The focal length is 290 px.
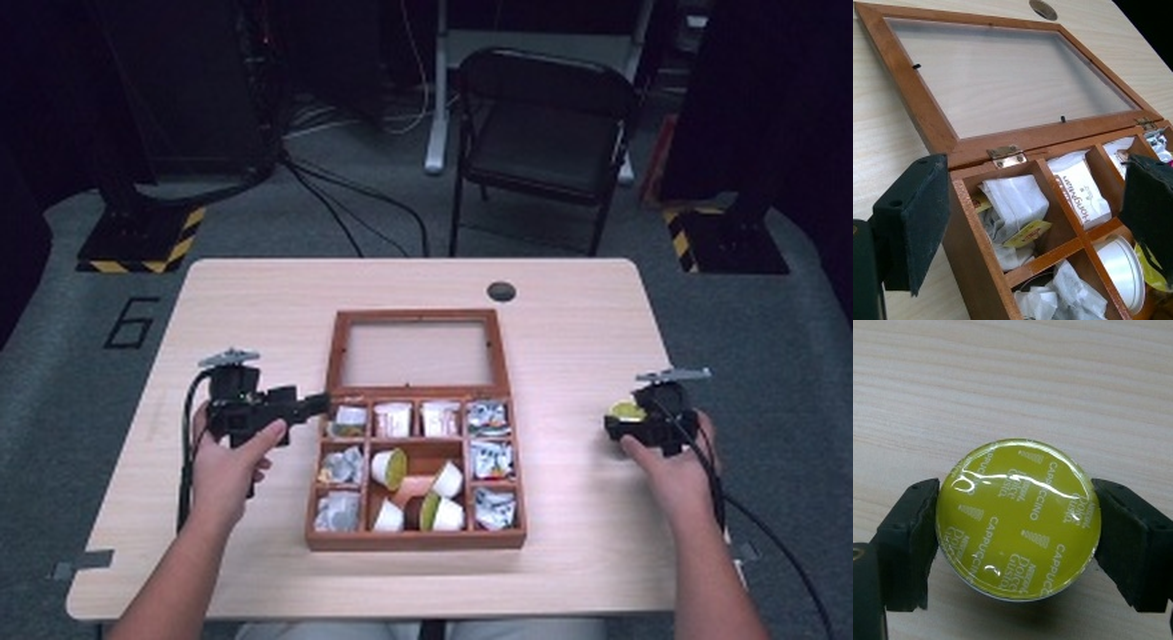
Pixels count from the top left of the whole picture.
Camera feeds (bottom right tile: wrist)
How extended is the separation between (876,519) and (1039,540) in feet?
0.274

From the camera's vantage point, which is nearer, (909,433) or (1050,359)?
(909,433)

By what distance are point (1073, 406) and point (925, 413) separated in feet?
0.258

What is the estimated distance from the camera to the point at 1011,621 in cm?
11.7

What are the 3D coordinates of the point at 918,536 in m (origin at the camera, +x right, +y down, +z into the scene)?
(-0.024, 0.014, 0.071)

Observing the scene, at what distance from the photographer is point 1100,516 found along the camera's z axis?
0.089 metres

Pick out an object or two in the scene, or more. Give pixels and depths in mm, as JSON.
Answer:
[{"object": "yellow-green capsule", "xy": [1016, 520], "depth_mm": 86}]

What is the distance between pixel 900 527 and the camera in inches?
2.58

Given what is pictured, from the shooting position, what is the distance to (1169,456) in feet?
0.487

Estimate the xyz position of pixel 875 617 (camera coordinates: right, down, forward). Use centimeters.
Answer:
(-2.3, 2.3, 4.6)

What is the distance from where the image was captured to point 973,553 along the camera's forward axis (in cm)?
8.4

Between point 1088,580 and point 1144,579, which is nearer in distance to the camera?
point 1144,579

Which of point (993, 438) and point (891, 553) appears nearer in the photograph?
point (891, 553)

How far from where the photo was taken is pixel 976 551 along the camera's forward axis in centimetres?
8.4

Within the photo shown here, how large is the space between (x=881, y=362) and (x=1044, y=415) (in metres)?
0.099

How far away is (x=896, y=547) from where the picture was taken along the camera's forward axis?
65 mm

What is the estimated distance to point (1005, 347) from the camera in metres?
0.169
